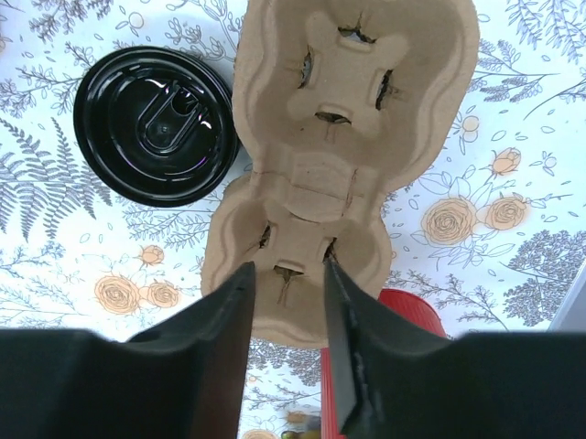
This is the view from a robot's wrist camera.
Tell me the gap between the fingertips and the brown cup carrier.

about 11.2 centimetres

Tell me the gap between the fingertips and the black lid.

about 12.8 centimetres

